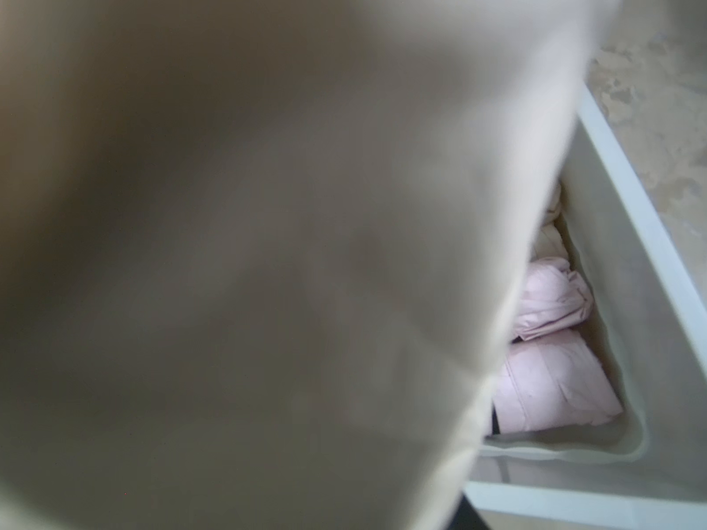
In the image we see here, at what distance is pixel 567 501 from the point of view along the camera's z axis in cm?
14.7

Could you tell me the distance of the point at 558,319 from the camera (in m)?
0.25

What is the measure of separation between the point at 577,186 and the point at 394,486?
0.862 feet

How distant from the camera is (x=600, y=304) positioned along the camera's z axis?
9.91 inches

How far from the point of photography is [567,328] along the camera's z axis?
25.6cm

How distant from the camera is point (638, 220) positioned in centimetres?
19.6

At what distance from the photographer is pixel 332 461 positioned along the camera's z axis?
0.231 ft

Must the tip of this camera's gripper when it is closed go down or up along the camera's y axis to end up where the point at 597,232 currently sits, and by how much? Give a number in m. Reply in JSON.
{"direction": "up", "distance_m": 0.072}

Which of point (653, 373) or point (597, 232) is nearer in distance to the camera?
point (653, 373)

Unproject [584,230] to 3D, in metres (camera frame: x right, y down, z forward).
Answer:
(0.192, -0.027, 0.260)

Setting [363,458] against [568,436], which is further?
[568,436]

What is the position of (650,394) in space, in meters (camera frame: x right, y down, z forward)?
(0.207, 0.085, 0.224)

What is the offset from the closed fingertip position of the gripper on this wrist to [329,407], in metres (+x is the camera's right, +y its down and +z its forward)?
(-0.002, -0.002, 0.006)

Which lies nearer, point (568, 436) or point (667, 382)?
point (667, 382)

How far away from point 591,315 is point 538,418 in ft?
0.29

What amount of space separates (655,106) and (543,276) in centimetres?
23.5

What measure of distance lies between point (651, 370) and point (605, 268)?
71 millimetres

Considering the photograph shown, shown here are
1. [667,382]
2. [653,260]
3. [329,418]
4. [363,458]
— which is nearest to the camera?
[363,458]

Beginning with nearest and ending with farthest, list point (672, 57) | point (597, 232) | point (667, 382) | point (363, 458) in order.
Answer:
point (363, 458), point (667, 382), point (597, 232), point (672, 57)

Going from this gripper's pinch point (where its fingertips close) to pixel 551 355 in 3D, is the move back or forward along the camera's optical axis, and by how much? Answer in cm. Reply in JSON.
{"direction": "forward", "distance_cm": 15.6}

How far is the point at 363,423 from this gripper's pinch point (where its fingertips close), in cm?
1.4

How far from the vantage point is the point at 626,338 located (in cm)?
23.5

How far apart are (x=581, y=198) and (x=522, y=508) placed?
0.718 feet

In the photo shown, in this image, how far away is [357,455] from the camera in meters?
0.07

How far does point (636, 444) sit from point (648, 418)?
21 millimetres

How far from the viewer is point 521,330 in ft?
0.84

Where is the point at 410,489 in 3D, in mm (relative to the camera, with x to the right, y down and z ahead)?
(19, 70, 102)
